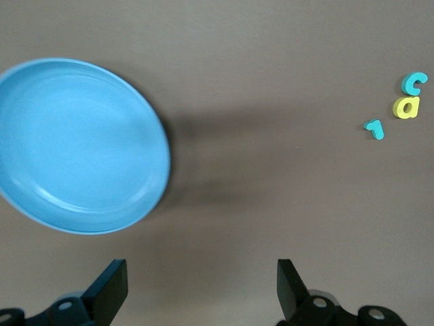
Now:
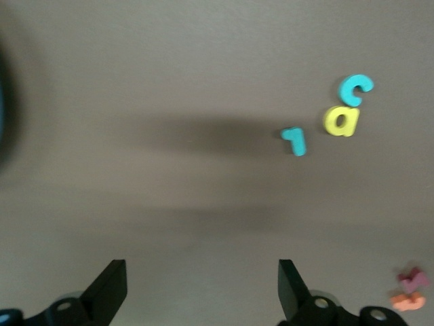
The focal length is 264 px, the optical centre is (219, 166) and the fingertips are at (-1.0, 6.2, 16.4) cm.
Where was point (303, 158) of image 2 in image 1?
[383, 140]
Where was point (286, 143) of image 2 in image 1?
[369, 132]
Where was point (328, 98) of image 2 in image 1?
[395, 93]
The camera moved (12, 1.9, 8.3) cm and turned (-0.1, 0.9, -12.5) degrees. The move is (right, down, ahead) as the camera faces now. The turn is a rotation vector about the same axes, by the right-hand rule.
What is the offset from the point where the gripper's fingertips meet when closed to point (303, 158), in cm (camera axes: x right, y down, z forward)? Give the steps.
Same point in image 1: (383, 140)
Lens distortion: small
With the camera's turn undone = (383, 140) rotated by (0.1, -0.9, 12.5) degrees = (379, 175)
Parallax in x = 379 - 303 = 76 px
Pixels from centre = 379 - 219 = 160 px
Depth = (focal length * move right - pixels from centre * move ahead) / parallax = (264 * 12 - 160 * 8.3) / 76 = (3168 - 1328) / 76 = 1840 / 76 = 24.2 cm
Right of the camera = (x - centre x) * depth / focal length = (303 - 219) * 24.2 / 264 = 7.7 cm
Down from the camera = (y - centre y) * depth / focal length = (158 - 166) * 24.2 / 264 = -0.7 cm
From the fingertips = (right, down, depth) - fingertips = (7.7, -0.7, 24.2) - (-1.0, 6.2, 16.4) = (8.7, -6.9, 7.8) cm
Would the fingertips close on that exact spot? no
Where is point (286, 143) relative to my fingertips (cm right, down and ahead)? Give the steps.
Same point in image 1: (369, 132)
Lens distortion: small
With the camera's turn undone = (369, 132) rotated by (0.1, -0.9, 12.5) degrees = (367, 164)
Parallax in x = 367 - 286 = 81 px
Pixels from centre = 367 - 219 = 148 px
Depth = (focal length * move right - pixels from centre * move ahead) / parallax = (264 * 12 - 148 * 8.3) / 81 = (3168 - 1228.4) / 81 = 1939.6 / 81 = 23.9 cm
Right of the camera = (x - centre x) * depth / focal length = (286 - 219) * 23.9 / 264 = 6.1 cm
Down from the camera = (y - centre y) * depth / focal length = (143 - 166) * 23.9 / 264 = -2.1 cm
From the fingertips = (right, down, depth) - fingertips = (6.1, -2.1, 23.9) - (-1.0, 6.2, 16.4) = (7.1, -8.3, 7.5) cm
Would the fingertips close on that exact spot? no
